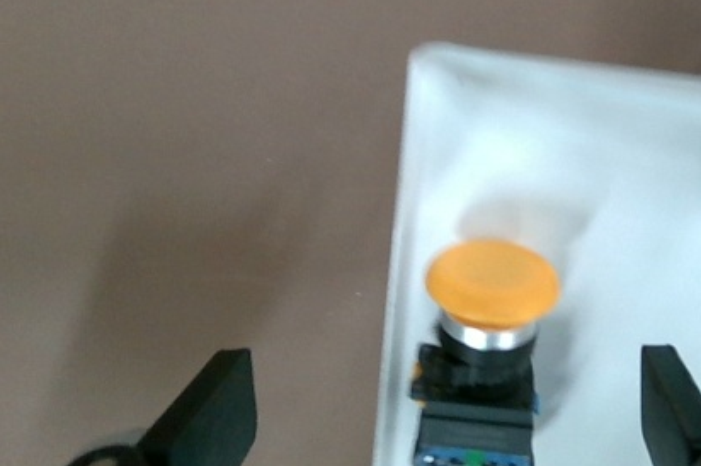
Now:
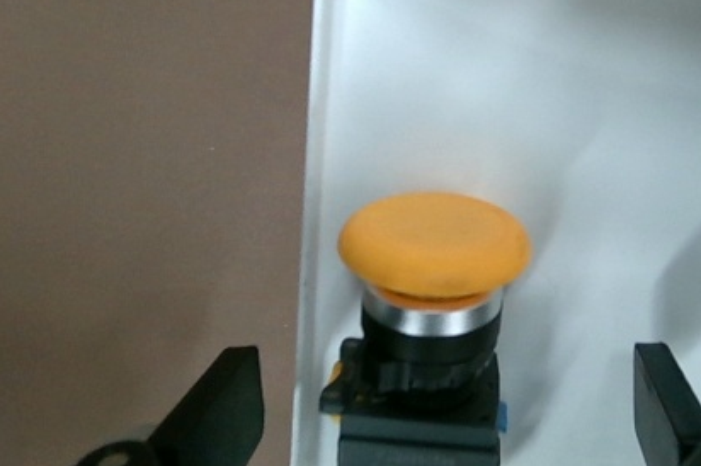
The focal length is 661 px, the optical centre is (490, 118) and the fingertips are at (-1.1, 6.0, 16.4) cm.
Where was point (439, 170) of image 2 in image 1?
[491, 223]
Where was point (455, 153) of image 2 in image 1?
[503, 211]
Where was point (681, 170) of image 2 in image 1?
[671, 226]
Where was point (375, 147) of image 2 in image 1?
[448, 203]
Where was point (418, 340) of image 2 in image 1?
[480, 351]
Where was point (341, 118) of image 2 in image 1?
[424, 185]
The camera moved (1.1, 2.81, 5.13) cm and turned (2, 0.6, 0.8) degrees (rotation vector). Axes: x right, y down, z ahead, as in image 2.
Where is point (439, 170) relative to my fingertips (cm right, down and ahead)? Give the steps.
Match in image 1: (491, 223)
Lens distortion: small
With the camera's turn undone = (491, 223) rotated by (-2, -0.6, -0.8) degrees = (486, 247)
Shift in y = 247 − 170 = 77 px
Pixels from centre = 247 − 118 = 129 px
Depth = (focal length × move down − pixels from centre × move ahead) / shift = (661 × 2.81 − 129 × 5.13) / 77 = (1857.41 − 661.77) / 77 = 1195.64 / 77 = 15.5 cm
Right of the camera = (x − centre x) × depth / focal length = (439 − 490) × 15.5 / 661 = -1.2 cm
Down from the camera = (y − centre y) × depth / focal length = (170 − 118) × 15.5 / 661 = 1.2 cm
Offset = (right, down, depth) − fingertips = (-1.2, 1.2, 15.5) − (-1.1, 6.0, 16.4) = (-0.1, -4.8, -0.9) cm
Between the fingers? no
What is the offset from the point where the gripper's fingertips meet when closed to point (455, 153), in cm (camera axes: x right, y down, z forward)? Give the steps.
Match in image 1: (503, 211)
Lens distortion: small
With the camera's turn undone = (503, 211) rotated by (-2, -0.6, -0.8) degrees = (498, 234)
Shift in y = 234 − 153 = 81 px
Pixels from centre = 234 − 118 = 116 px
Depth = (focal length × move down − pixels from centre × move ahead) / shift = (661 × 2.81 − 116 × 5.13) / 81 = (1857.41 − 595.08) / 81 = 1262.33 / 81 = 15.6 cm
Right of the camera = (x − centre x) × depth / focal length = (455 − 490) × 15.6 / 661 = -0.8 cm
Down from the camera = (y − centre y) × depth / focal length = (153 − 118) × 15.6 / 661 = 0.8 cm
Offset = (right, down, depth) − fingertips = (-0.8, 0.8, 15.6) − (-1.1, 6.0, 16.4) = (0.3, -5.2, -0.8) cm
Between the fingers? no
